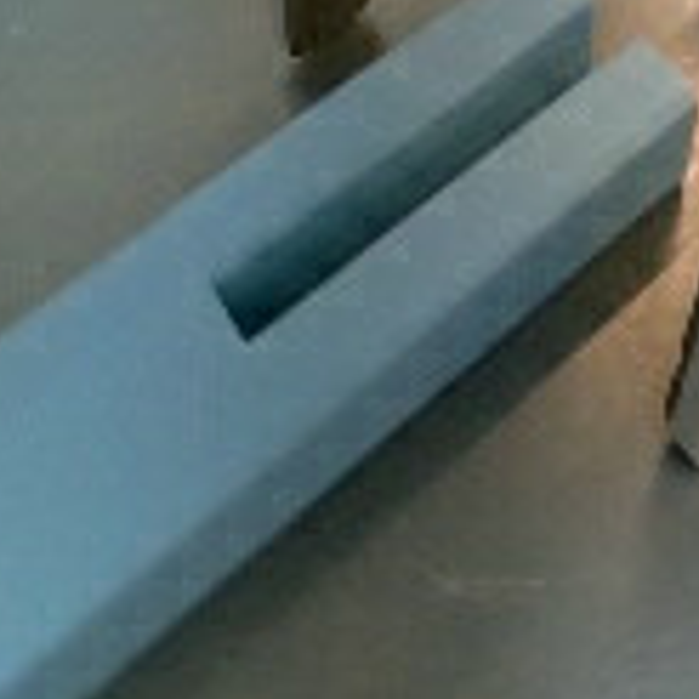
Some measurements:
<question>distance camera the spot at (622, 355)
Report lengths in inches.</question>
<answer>about 5 in</answer>
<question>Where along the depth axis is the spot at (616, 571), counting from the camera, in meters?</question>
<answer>about 0.12 m</answer>
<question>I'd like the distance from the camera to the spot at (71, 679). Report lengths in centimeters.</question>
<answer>about 12 cm</answer>
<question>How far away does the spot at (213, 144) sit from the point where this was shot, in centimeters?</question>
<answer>about 17 cm</answer>
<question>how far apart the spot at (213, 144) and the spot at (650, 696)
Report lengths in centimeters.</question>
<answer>about 11 cm</answer>
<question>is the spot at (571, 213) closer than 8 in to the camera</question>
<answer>yes</answer>
